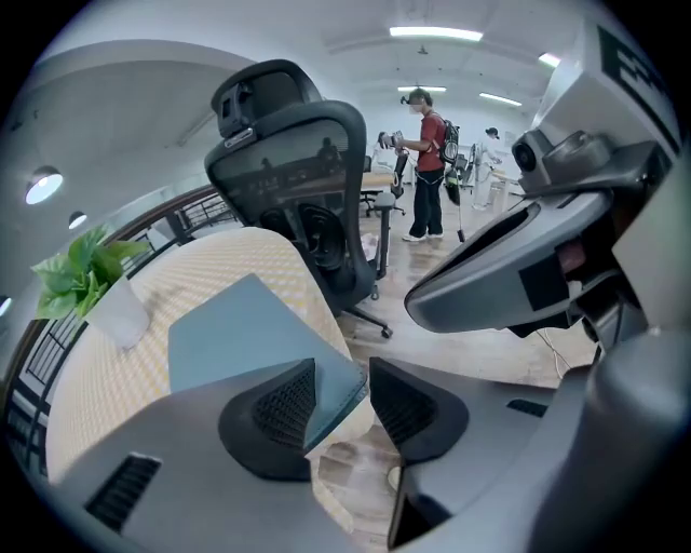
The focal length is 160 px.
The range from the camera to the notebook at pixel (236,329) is 15 centimetres.
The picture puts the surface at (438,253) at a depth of 160 centimetres.
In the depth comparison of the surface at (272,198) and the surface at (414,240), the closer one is the surface at (272,198).
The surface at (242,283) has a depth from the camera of 21 centimetres.
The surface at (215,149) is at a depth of 30 centimetres.
